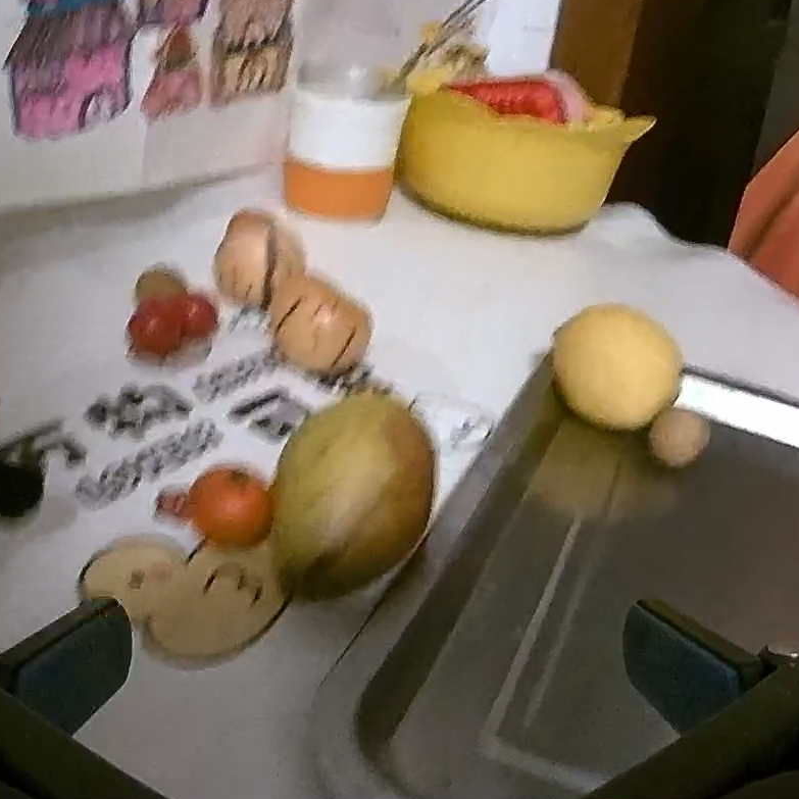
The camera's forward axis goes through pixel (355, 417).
Q1. Could you estimate the x, y, z coordinates of the orange-and-white cup relative to the camera? I'd like them in cm, and the axes are x right, y forward, z up.
A1. -1.9, 48.2, 20.1

